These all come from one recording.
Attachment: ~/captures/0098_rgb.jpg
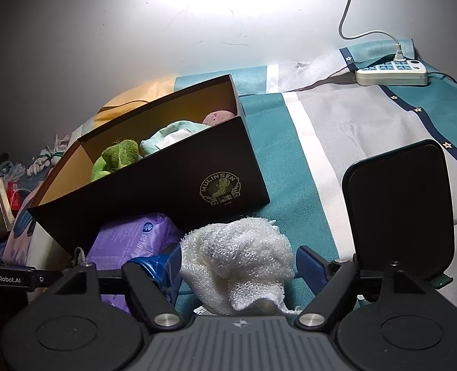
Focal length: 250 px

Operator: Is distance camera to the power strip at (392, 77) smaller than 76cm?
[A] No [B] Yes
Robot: B
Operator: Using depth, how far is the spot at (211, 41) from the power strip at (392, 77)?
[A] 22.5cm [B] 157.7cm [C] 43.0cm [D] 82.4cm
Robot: C
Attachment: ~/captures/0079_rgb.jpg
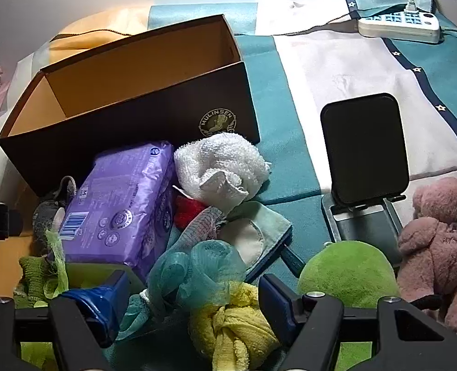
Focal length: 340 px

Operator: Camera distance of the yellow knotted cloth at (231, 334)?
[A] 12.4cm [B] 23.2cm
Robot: B
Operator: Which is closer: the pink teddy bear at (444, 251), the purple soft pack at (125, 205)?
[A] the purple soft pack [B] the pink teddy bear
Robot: B
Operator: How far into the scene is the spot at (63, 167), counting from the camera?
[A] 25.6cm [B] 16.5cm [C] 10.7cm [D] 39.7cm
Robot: D
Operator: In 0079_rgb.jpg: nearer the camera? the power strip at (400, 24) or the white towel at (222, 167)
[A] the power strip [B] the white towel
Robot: B
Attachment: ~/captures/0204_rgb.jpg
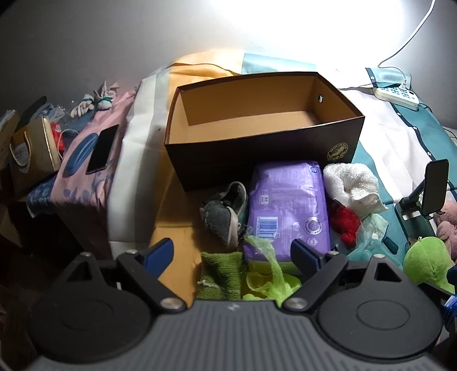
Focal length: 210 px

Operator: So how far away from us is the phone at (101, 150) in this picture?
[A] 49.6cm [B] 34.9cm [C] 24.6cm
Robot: A
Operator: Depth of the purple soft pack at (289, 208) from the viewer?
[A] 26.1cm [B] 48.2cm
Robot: A
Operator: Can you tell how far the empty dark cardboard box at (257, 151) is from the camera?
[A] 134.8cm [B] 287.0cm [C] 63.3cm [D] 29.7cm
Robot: D
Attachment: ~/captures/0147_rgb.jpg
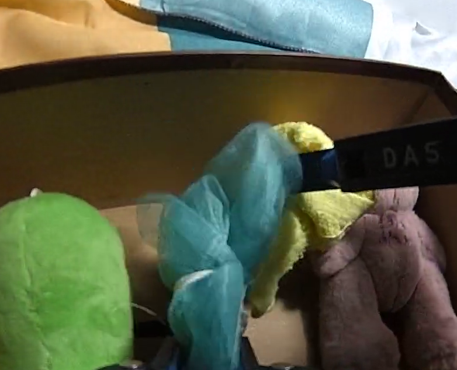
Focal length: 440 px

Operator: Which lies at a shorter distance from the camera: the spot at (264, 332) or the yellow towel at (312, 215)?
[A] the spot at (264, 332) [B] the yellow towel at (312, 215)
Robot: B
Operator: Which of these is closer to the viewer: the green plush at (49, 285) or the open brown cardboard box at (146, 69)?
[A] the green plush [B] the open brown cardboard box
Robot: A
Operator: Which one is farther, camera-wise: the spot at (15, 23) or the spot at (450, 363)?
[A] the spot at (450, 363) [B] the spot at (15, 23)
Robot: B
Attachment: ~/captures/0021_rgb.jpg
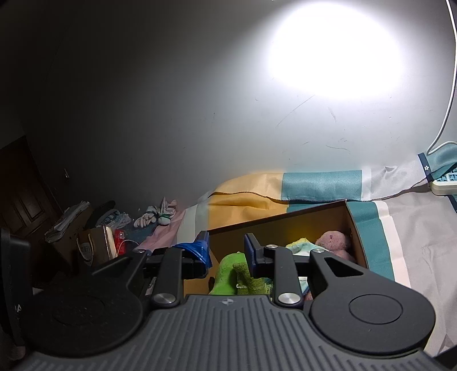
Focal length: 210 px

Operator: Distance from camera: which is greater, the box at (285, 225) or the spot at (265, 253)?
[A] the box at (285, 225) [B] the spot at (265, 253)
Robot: A
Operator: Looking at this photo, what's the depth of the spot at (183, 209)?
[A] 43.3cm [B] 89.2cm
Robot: B
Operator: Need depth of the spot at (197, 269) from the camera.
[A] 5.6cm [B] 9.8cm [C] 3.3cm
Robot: B
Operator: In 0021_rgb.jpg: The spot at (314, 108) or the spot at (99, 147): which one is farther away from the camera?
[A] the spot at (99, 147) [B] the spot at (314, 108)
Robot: A
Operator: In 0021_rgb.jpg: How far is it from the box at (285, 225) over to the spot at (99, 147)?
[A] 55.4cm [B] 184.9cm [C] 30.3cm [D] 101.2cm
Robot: D
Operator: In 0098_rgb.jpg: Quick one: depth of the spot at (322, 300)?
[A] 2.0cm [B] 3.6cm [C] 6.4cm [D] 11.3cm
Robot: C
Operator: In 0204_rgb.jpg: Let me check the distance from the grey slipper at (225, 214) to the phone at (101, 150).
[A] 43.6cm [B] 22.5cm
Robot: A
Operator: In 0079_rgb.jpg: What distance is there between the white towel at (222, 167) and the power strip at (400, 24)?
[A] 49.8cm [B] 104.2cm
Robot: A
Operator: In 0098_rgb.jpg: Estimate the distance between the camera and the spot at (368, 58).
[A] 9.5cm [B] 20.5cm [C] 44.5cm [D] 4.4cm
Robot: C
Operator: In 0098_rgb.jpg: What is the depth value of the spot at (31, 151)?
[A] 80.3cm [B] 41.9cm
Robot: A
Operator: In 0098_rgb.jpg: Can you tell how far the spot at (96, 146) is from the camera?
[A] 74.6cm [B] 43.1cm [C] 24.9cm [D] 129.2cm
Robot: B
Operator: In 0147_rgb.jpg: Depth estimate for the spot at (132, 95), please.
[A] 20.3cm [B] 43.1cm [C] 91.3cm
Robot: A
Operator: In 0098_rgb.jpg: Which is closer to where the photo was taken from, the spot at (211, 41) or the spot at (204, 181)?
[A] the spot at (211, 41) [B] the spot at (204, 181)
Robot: B
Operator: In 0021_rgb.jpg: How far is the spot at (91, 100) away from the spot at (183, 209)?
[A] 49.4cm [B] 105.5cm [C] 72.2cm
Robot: C
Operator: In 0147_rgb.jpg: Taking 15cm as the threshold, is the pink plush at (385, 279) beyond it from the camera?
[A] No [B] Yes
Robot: B
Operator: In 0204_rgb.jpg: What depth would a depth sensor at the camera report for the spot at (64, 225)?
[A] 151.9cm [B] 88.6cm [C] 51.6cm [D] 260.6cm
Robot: C
